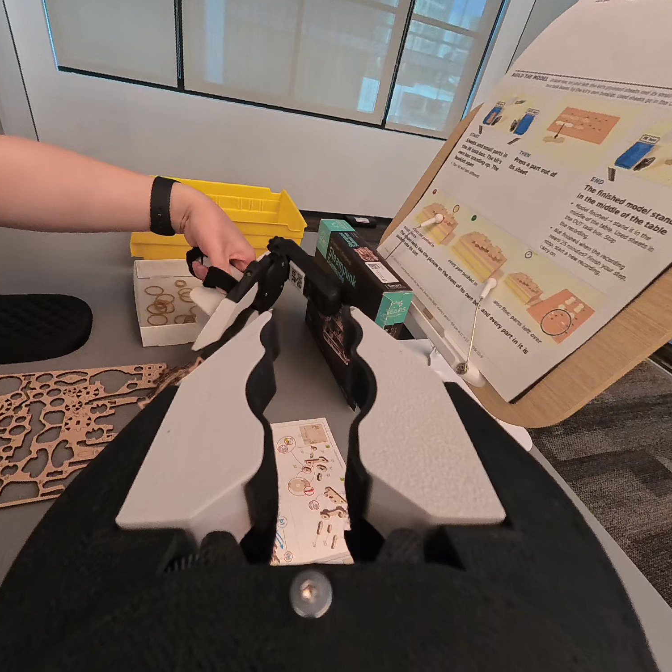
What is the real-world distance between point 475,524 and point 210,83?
3.088 metres

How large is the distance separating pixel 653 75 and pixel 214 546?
425 millimetres

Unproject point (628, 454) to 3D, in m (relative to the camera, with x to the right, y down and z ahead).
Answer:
(1.229, 0.501, 1.585)

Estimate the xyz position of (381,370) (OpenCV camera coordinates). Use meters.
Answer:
(0.012, 0.010, 0.100)

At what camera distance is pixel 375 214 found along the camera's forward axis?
11.049ft

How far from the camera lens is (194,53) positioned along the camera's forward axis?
233.1 cm

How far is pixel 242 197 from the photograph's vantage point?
0.770 meters

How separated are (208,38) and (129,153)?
90.1 centimetres

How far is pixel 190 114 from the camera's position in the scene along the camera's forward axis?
2.462 meters

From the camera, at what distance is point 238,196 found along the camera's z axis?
76.8cm

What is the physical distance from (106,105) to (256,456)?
305.2cm

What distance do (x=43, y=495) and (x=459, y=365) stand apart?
388 millimetres

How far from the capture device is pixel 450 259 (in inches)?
16.08

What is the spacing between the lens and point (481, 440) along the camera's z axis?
0.262 ft

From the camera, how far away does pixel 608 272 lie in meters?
0.281

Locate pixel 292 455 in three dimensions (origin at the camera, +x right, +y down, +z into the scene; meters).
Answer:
(-0.049, 0.129, 0.382)

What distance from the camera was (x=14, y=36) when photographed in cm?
197.0

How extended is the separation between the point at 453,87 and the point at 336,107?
99.3 centimetres
